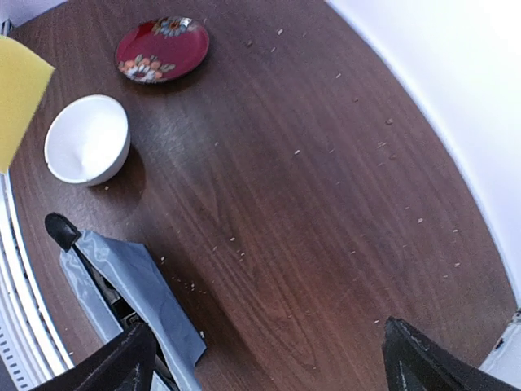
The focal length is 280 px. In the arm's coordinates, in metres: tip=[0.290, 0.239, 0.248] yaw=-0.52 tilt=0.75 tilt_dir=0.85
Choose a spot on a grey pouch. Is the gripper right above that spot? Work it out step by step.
Grey pouch: at (133, 286)
Spot straight below the gripper: (233, 300)
Error right in the picture ~ -0.095 m
Error up in the picture ~ 0.015 m
Picture right, in the arm's axes = (cos(yaw), sin(yaw)) = (cos(-0.52), sin(-0.52)) = (0.868, -0.497)
Picture up, in the arm's axes = (-sin(yaw), cos(yaw)) = (0.497, 0.868)
Move = error right * picture right + error up * picture up = -0.095 * (0.868, -0.497) + 0.015 * (0.497, 0.868) = (-0.075, 0.060) m
Target = tip + move = (0.290, 0.239) + (-0.075, 0.060) = (0.215, 0.299) m
Length of the move = sqrt((-0.075)**2 + 0.060**2) = 0.096 m
Lined up (within 0.02 m)? 0.096 >= 0.02, so no
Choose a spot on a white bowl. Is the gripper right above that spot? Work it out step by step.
White bowl: at (57, 129)
Spot straight below the gripper: (233, 300)
Error right in the picture ~ -0.238 m
Error up in the picture ~ 0.193 m
Picture right, in the arm's axes = (cos(yaw), sin(yaw)) = (cos(-0.52), sin(-0.52)) = (0.868, -0.497)
Picture up, in the arm's axes = (-sin(yaw), cos(yaw)) = (0.497, 0.868)
Move = error right * picture right + error up * picture up = -0.238 * (0.868, -0.497) + 0.193 * (0.497, 0.868) = (-0.111, 0.286) m
Target = tip + move = (0.290, 0.239) + (-0.111, 0.286) = (0.179, 0.525) m
Length of the move = sqrt((-0.111)**2 + 0.286**2) = 0.307 m
Lined up (within 0.02 m)? 0.307 >= 0.02, so no
